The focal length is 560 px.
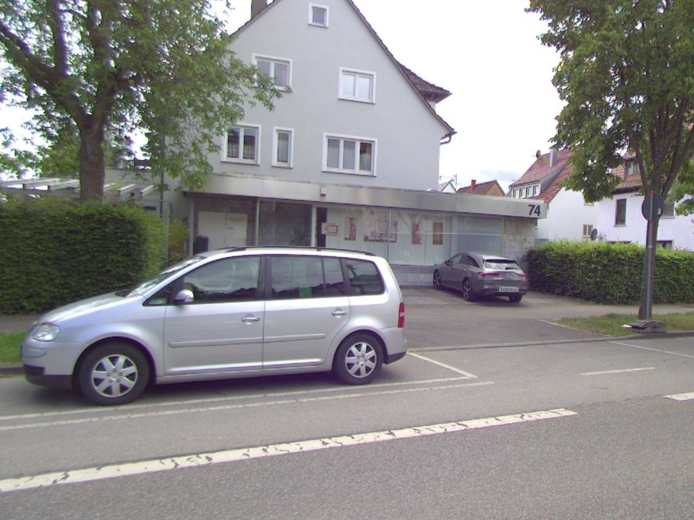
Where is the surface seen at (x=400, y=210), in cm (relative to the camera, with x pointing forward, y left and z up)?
(2104, -203, 181)

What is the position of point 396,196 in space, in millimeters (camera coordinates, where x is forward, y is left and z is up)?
(20154, -1832, 2188)

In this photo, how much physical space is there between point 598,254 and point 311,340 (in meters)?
13.9

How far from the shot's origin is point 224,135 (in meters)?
21.3

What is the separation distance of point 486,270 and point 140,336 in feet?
39.3

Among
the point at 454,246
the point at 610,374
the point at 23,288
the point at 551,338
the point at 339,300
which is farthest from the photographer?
the point at 454,246

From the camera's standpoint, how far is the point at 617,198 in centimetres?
4145

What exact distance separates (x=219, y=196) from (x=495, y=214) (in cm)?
1043

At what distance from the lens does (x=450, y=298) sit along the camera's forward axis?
1662 cm

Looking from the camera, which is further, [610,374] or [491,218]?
[491,218]

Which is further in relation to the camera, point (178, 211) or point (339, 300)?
point (178, 211)

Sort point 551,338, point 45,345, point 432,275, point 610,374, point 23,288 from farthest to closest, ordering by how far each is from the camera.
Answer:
point 432,275 → point 23,288 → point 551,338 → point 610,374 → point 45,345

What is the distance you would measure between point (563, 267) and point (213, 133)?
13.5m

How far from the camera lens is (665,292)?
18.8 m

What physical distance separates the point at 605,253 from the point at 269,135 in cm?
1272

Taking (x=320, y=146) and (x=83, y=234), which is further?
(x=320, y=146)

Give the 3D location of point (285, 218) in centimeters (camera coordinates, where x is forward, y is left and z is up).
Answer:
(2181, 228, 154)

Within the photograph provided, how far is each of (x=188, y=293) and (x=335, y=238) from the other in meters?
14.2

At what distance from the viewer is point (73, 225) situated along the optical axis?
12.2 m

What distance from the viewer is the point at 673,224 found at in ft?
110

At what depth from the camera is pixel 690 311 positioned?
48.8ft

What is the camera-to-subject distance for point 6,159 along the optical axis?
2622cm

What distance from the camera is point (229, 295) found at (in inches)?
251
